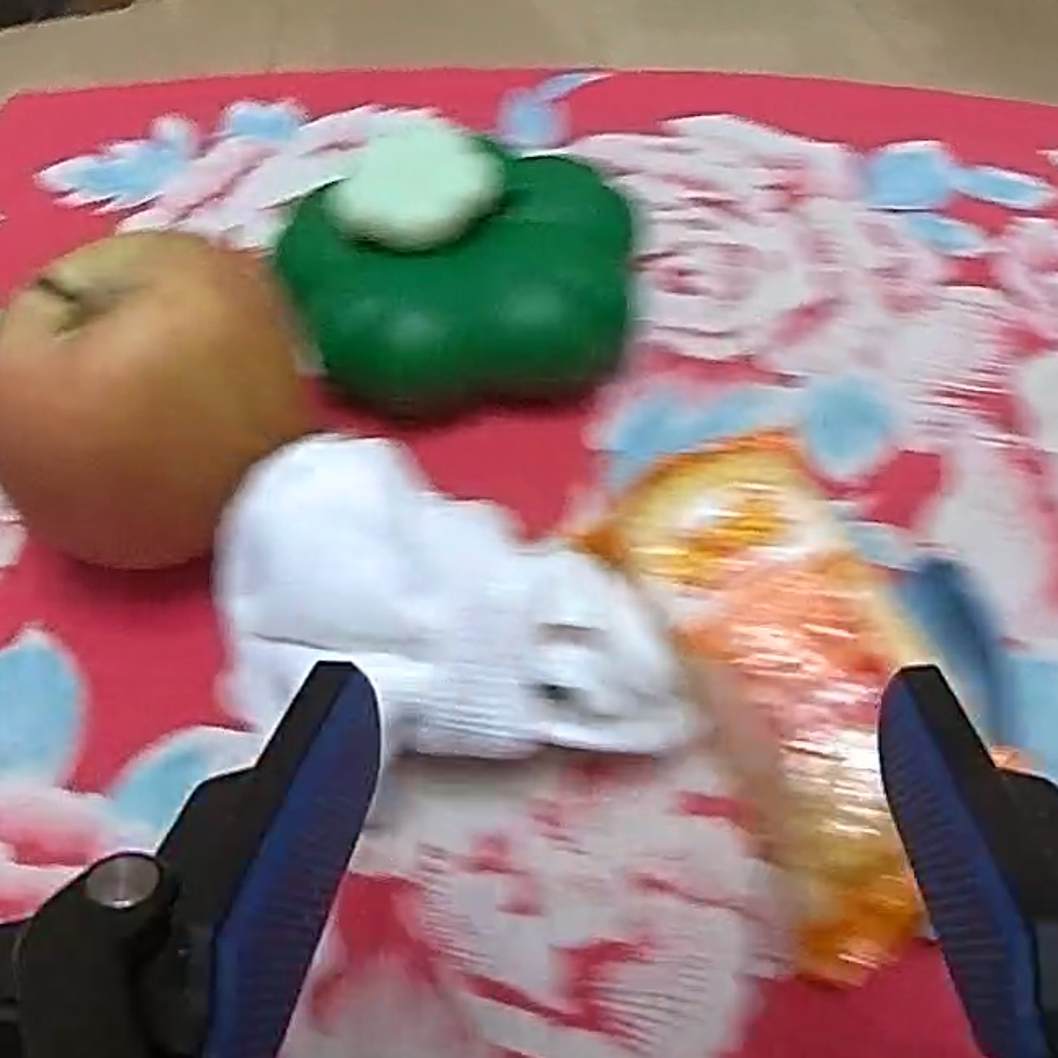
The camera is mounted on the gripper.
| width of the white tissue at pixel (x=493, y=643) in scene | 0.04 meters |
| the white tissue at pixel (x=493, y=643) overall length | 0.08 meters |
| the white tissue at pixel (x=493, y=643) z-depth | 0.16 meters |
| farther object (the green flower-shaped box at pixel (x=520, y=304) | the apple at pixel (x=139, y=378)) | the green flower-shaped box |
